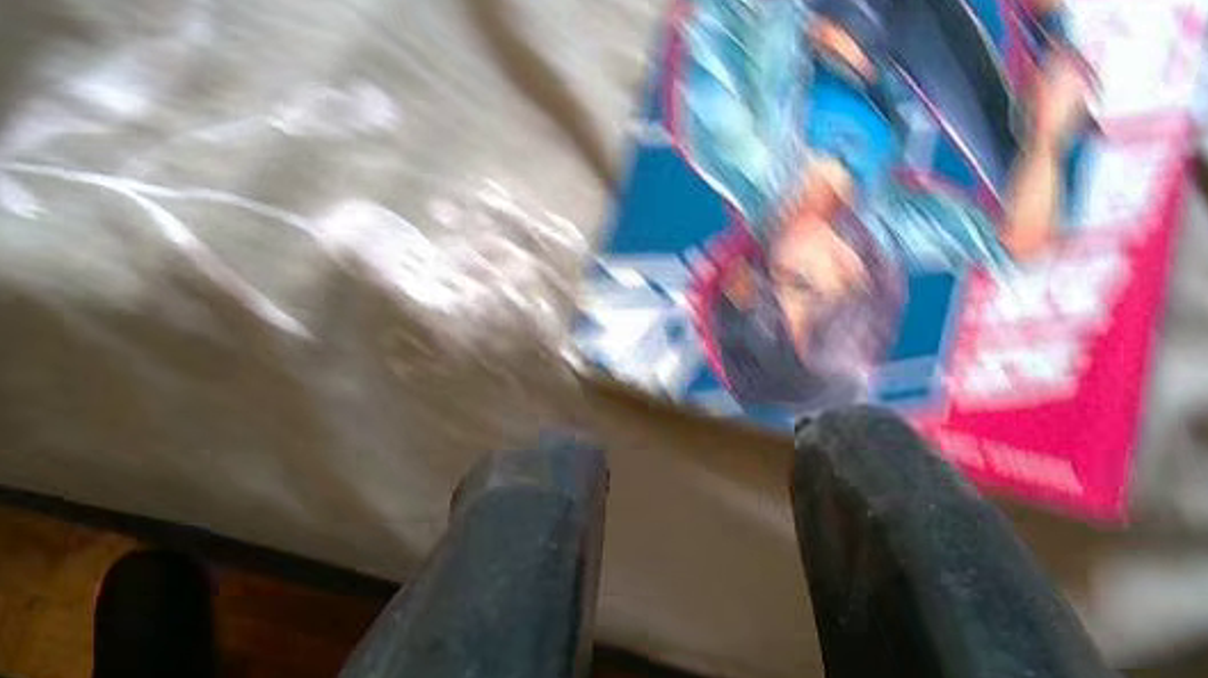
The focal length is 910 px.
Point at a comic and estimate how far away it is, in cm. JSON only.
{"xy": [900, 197], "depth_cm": 24.3}
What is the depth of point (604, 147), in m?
0.25
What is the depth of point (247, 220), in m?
0.24
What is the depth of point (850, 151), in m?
0.24
